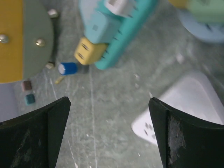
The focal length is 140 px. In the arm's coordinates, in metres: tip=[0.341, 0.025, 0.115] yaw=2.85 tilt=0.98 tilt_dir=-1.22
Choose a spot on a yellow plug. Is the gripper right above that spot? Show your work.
Yellow plug: pixel (87, 51)
Going straight down, the gripper lands at: (155, 85)
Error right in the image: about -0.078 m
Error up in the image: about 0.055 m
Image right, in the arm's axes = (cos(yaw), sin(yaw)) = (cos(2.85), sin(2.85)) = (-0.958, 0.287)
Image up, in the arm's axes = (-sin(yaw), cos(yaw)) = (-0.287, -0.958)
Move = error right * image right + error up * image up = -0.078 * (-0.958, 0.287) + 0.055 * (-0.287, -0.958) = (0.059, -0.075) m
New position = tip + move = (0.341, 0.025) + (0.059, -0.075) = (0.400, -0.050) m
Length of the move = sqrt(0.059^2 + (-0.075)^2) = 0.095 m
Lined up (within 0.02 m)? 0.095 >= 0.02, so no
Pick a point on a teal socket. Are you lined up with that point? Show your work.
Teal socket: pixel (130, 34)
Going straight down, the gripper lands at: (155, 85)
Error right in the image: about -0.039 m
Error up in the image: about 0.083 m
Image right, in the arm's axes = (cos(yaw), sin(yaw)) = (cos(2.85), sin(2.85)) = (-0.958, 0.287)
Image up, in the arm's axes = (-sin(yaw), cos(yaw)) = (-0.287, -0.958)
Move = error right * image right + error up * image up = -0.039 * (-0.958, 0.287) + 0.083 * (-0.287, -0.958) = (0.014, -0.091) m
New position = tip + move = (0.341, 0.025) + (0.014, -0.091) = (0.355, -0.066) m
Length of the move = sqrt(0.014^2 + (-0.091)^2) = 0.092 m
Lined up (within 0.02 m)? 0.092 >= 0.02, so no
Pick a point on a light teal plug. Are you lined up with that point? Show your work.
Light teal plug: pixel (101, 26)
Going straight down, the gripper lands at: (155, 85)
Error right in the image: about -0.047 m
Error up in the image: about 0.088 m
Image right, in the arm's axes = (cos(yaw), sin(yaw)) = (cos(2.85), sin(2.85)) = (-0.958, 0.287)
Image up, in the arm's axes = (-sin(yaw), cos(yaw)) = (-0.287, -0.958)
Move = error right * image right + error up * image up = -0.047 * (-0.958, 0.287) + 0.088 * (-0.287, -0.958) = (0.020, -0.098) m
New position = tip + move = (0.341, 0.025) + (0.020, -0.098) = (0.361, -0.073) m
Length of the move = sqrt(0.020^2 + (-0.098)^2) = 0.100 m
Lined up (within 0.02 m)? 0.100 >= 0.02, so no
